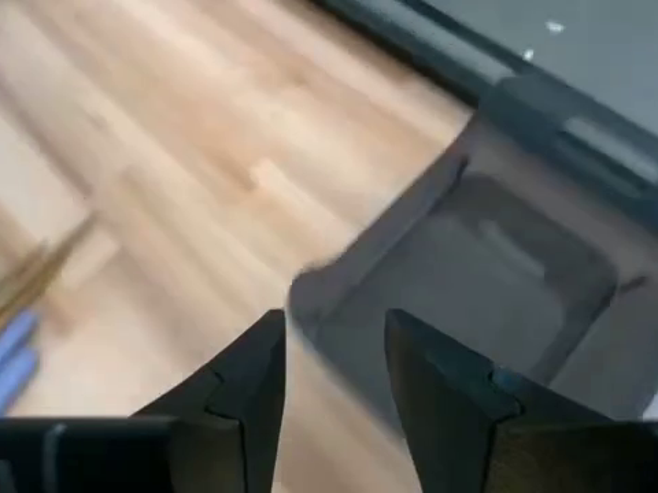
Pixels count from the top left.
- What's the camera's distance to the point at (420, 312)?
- approx. 275mm
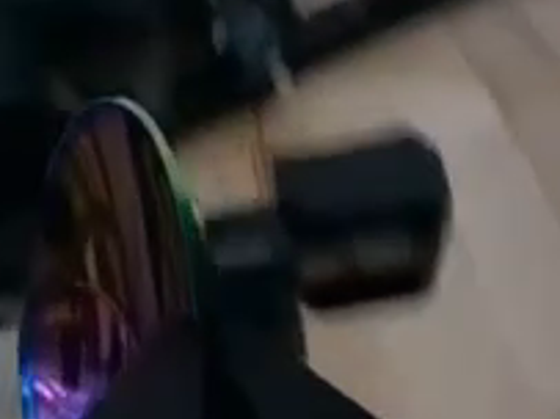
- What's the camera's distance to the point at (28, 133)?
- approx. 165mm
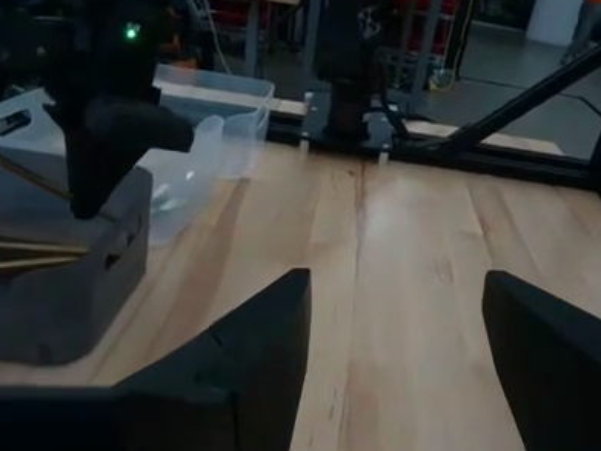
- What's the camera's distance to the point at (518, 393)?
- approx. 86mm
